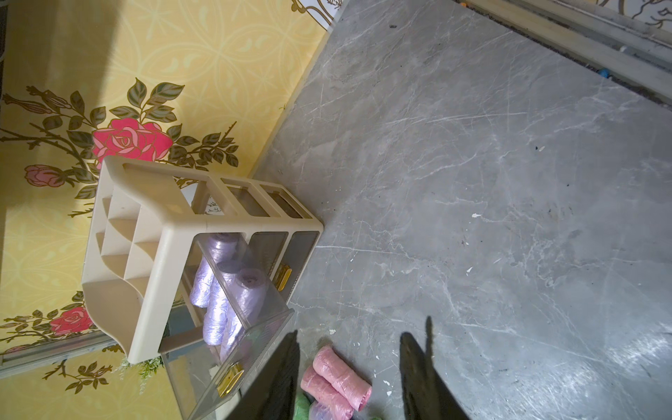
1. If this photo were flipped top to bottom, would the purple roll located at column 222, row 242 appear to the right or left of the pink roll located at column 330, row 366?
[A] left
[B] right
A
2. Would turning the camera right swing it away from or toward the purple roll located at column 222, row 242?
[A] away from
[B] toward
A
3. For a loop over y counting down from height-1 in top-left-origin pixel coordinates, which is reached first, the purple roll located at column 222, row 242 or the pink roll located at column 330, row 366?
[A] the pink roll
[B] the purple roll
A
